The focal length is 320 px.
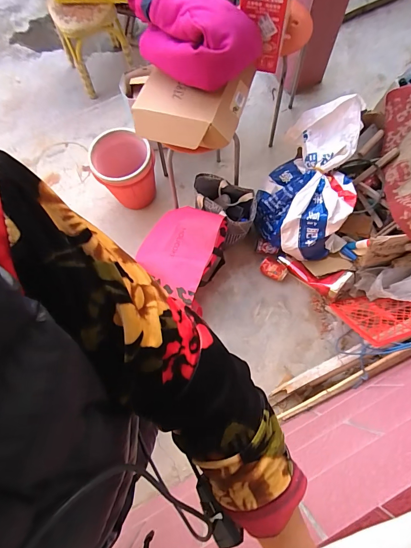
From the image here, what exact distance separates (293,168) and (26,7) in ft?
6.357

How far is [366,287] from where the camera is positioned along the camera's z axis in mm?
1277

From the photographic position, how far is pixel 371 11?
73.06 inches

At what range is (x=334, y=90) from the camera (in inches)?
65.96

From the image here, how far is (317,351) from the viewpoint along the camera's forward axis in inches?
50.39

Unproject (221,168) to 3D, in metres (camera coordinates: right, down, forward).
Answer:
(0.081, -0.508, 1.587)

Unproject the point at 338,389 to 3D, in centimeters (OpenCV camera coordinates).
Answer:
(47.9, 41.3, 111.7)

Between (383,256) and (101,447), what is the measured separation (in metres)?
1.325

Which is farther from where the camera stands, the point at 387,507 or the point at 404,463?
the point at 404,463

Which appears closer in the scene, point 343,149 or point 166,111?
point 166,111

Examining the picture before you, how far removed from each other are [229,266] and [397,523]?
1.115 metres

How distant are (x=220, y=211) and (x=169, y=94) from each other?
41.2cm

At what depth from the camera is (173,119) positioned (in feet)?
3.265

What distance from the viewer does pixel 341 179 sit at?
118.0 centimetres

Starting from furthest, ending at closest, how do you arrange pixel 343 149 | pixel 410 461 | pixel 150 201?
pixel 150 201 → pixel 343 149 → pixel 410 461

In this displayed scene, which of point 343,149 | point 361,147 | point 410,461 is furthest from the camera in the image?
point 361,147

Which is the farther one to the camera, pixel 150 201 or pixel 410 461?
pixel 150 201

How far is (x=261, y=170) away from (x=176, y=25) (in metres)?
0.715

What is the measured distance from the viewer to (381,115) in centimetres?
129.8

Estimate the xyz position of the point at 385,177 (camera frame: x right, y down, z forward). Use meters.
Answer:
(0.694, -0.371, 1.239)

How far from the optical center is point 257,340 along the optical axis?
129.8 cm

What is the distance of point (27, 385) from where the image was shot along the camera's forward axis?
15.0cm

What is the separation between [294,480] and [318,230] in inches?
40.32
